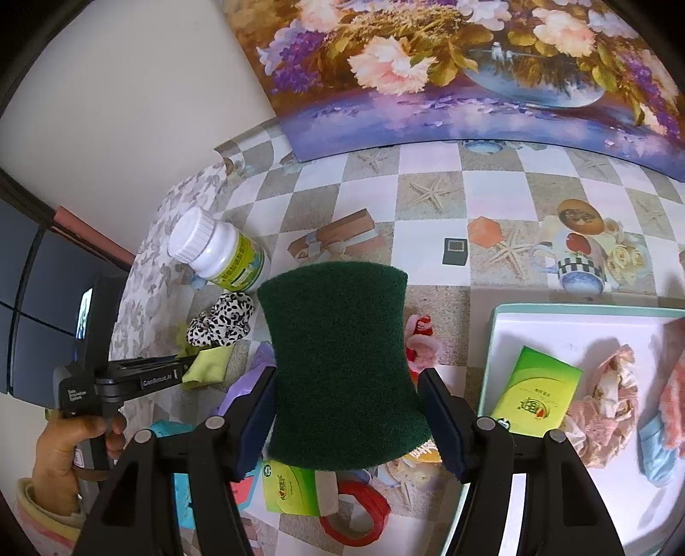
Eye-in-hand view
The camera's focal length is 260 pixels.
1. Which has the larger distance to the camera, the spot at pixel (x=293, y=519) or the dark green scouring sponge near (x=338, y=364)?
The spot at pixel (x=293, y=519).
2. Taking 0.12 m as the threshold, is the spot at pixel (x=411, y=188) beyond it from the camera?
Yes.
